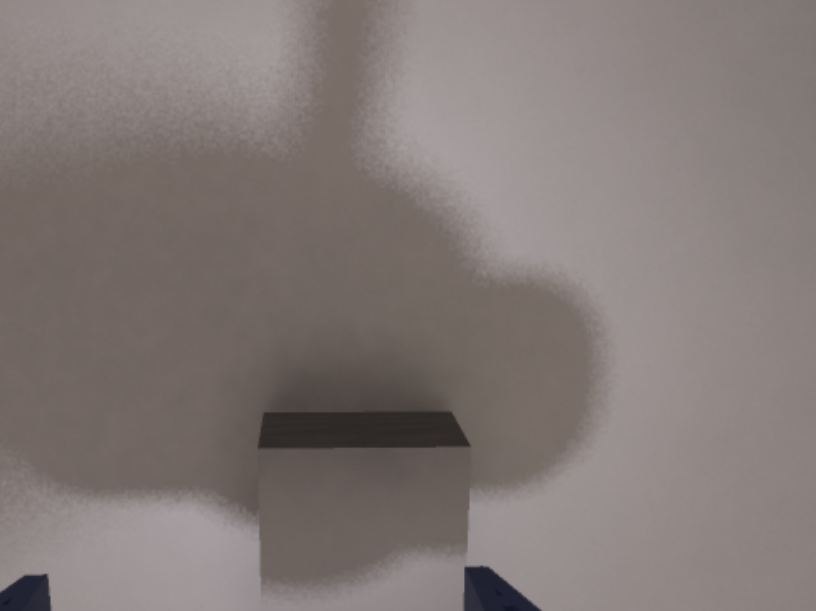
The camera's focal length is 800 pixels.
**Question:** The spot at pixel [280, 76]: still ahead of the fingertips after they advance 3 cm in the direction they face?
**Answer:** Yes

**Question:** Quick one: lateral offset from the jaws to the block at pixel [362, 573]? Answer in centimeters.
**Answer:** Right 2.1 cm

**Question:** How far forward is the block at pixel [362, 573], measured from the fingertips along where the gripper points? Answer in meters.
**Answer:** 0.033 m

